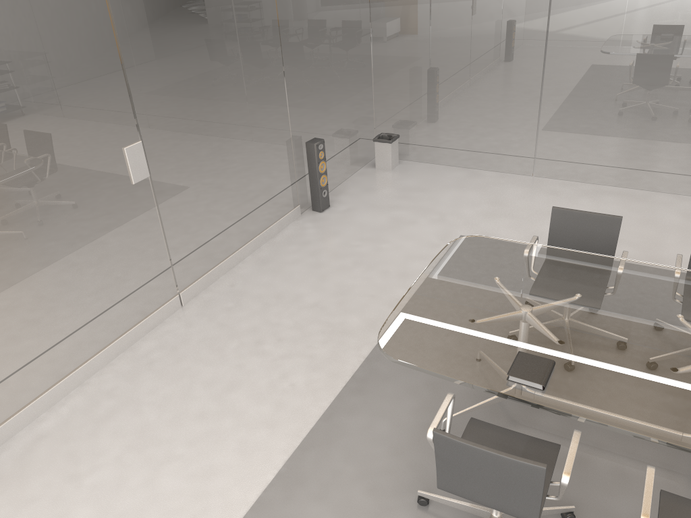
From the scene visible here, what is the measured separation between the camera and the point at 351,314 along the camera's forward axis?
14.3 ft

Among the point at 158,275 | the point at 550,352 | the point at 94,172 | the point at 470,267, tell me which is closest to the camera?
the point at 550,352

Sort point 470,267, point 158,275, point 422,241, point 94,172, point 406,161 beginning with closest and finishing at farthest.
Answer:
point 470,267, point 94,172, point 158,275, point 422,241, point 406,161

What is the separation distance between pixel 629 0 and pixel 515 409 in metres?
3.87

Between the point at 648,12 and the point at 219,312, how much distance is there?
14.5 feet

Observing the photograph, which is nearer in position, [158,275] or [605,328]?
[605,328]

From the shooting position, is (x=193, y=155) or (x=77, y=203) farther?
(x=193, y=155)

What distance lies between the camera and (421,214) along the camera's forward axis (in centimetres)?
572

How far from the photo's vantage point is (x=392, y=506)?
9.56 feet

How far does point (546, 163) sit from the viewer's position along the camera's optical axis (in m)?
6.20

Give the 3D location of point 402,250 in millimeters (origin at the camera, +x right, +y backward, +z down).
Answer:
(489, -5128, -72)

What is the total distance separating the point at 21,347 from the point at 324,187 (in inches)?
124

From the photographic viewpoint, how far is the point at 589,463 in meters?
3.06

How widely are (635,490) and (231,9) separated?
13.3 ft

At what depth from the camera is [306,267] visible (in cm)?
498

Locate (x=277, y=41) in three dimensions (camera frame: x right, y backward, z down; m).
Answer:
(-0.57, -5.02, -1.83)

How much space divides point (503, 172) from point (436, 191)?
860 millimetres

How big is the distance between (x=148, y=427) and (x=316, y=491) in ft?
3.67

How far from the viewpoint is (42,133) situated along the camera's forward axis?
3310 millimetres

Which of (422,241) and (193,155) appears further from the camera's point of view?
(422,241)

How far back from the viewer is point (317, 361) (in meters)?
3.91

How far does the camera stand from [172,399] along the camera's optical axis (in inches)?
145

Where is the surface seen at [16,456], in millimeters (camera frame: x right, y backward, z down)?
(-1848, -3362, 1109)
